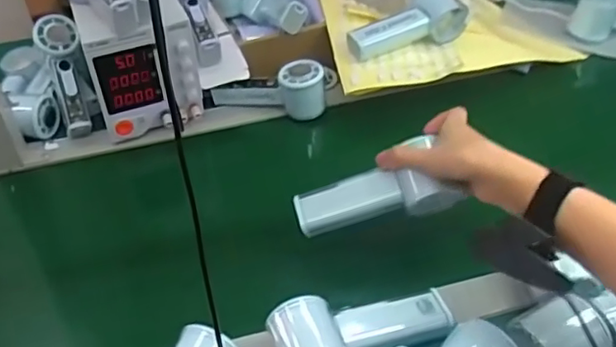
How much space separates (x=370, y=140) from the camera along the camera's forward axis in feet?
2.858

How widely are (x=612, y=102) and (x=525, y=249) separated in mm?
558

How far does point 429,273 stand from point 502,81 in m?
0.292

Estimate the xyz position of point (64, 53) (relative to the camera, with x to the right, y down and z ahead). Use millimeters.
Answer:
(-319, -157, 736)

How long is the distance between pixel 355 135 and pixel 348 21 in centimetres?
16.5

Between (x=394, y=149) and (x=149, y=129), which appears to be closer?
(x=394, y=149)

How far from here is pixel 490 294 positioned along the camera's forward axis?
25.60 inches

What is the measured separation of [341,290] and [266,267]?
0.111m

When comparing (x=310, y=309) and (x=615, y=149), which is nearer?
(x=310, y=309)

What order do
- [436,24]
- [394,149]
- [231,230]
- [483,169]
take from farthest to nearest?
1. [231,230]
2. [436,24]
3. [394,149]
4. [483,169]

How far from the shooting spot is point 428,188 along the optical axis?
552mm

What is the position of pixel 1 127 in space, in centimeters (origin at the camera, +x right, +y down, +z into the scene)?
(-36.7, -5.4, 67.2)

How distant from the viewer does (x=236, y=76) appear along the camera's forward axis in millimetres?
764

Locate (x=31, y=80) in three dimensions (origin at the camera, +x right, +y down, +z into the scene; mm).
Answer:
(-382, -129, 778)

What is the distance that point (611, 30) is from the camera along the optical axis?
2.920 ft

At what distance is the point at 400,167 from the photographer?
555 millimetres

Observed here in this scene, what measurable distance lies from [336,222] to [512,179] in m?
0.172

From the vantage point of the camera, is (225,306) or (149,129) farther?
(225,306)

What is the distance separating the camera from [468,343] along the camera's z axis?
0.482 meters

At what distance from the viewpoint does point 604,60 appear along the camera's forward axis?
0.870 meters

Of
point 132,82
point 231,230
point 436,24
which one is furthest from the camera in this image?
point 231,230

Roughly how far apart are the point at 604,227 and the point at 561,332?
0.130m

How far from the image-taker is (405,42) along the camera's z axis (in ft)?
2.531
